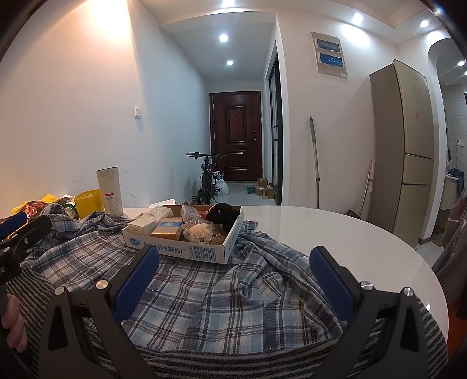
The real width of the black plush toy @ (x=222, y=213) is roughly 6.2 cm.
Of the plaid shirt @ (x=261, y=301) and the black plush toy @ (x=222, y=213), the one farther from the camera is the black plush toy.
